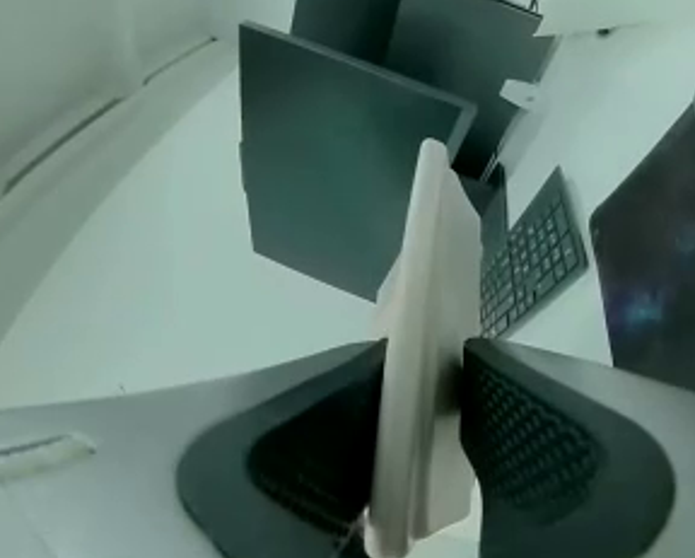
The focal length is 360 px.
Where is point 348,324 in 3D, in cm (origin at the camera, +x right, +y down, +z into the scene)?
(0.4, 24.4, 202.8)

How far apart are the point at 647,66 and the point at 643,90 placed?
2.3 cm

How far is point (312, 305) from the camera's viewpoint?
206.0 cm

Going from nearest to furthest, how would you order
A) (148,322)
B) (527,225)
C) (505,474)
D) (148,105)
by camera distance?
(505,474) < (527,225) < (148,322) < (148,105)

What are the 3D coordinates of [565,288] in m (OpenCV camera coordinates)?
(0.201, 0.018, 0.309)

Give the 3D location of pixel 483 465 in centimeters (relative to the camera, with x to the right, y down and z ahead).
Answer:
(3.9, 6.0, 10.9)

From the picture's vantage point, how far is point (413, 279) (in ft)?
0.350

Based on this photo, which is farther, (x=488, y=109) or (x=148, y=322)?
(x=148, y=322)

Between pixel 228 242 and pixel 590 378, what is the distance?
2240mm

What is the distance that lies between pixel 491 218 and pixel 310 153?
30.2 cm

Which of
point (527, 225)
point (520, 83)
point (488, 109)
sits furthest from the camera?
point (488, 109)

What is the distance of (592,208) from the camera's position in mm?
283

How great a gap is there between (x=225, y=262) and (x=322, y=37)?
5.562 ft

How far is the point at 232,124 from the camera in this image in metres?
2.641

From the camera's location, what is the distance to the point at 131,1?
225.9 cm

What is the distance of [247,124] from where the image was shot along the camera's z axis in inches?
20.19

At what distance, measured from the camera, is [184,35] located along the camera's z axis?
3.060 metres

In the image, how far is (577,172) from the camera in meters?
0.315

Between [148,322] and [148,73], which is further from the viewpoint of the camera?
[148,73]

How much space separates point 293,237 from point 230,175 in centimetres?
191.2

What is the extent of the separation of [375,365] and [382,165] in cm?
41.5

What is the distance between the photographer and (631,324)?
21.3cm

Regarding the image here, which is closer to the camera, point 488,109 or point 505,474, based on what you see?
point 505,474
